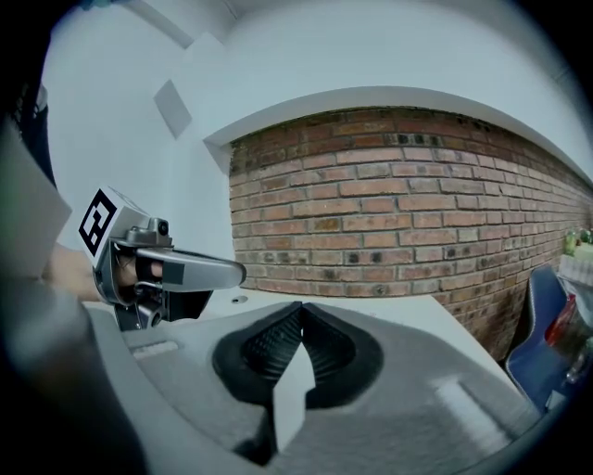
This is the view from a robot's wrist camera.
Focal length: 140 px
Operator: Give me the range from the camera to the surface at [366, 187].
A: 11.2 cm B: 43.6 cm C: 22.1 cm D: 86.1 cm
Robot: B
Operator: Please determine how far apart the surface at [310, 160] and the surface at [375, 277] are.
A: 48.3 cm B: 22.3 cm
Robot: A
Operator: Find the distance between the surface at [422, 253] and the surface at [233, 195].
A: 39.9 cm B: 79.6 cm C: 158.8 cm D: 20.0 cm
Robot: B
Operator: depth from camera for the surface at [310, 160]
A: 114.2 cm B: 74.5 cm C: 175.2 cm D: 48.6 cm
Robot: D
